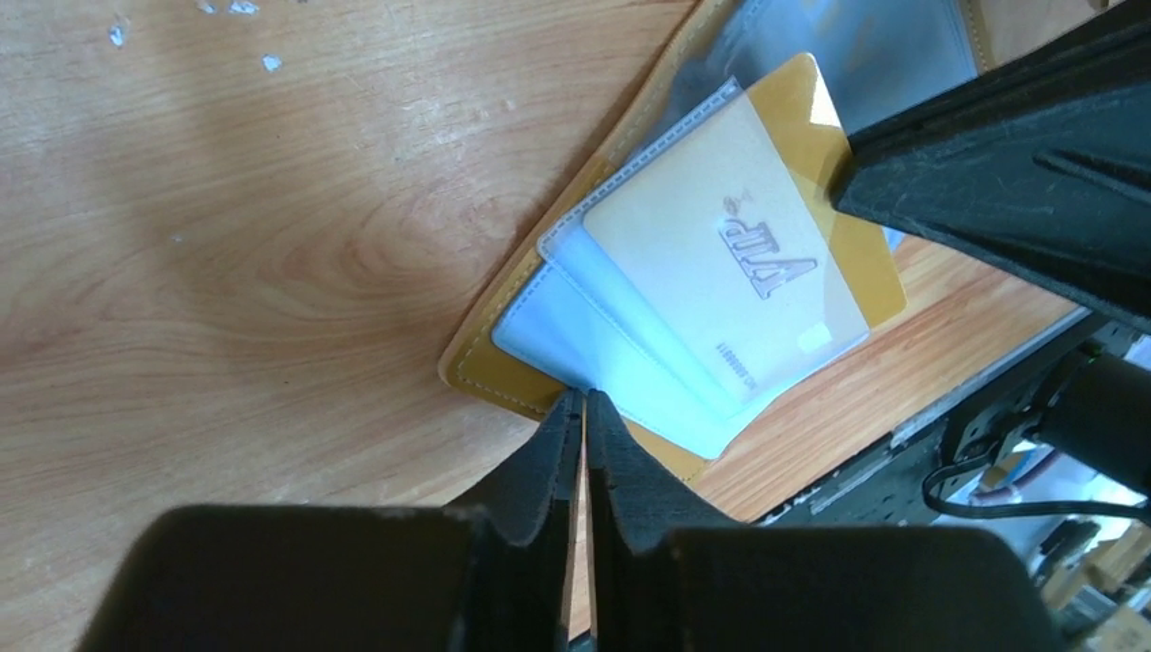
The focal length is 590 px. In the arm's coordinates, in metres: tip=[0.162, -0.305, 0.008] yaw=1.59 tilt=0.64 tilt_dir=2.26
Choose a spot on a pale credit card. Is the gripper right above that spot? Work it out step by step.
Pale credit card: pixel (705, 230)
Going straight down, the gripper lands at: (571, 391)
Offset right in the image ~ 0.024 m
Offset up in the image ~ 0.045 m
Image right, in the arm's axes = (cos(yaw), sin(yaw)) = (cos(1.59), sin(1.59)) = (-0.019, 1.000)
Image up, in the arm's axes = (-sin(yaw), cos(yaw)) = (-1.000, -0.019)
Move = offset right * image right + offset up * image up = 0.024 * (-0.019, 1.000) + 0.045 * (-1.000, -0.019) = (-0.045, 0.023) m
Target = tip + move = (0.162, -0.305) + (-0.045, 0.023) = (0.117, -0.282) m
Distance to move = sqrt((-0.045)**2 + 0.023**2) = 0.051 m
Lined up (within 0.02 m)? 0.051 >= 0.02, so no
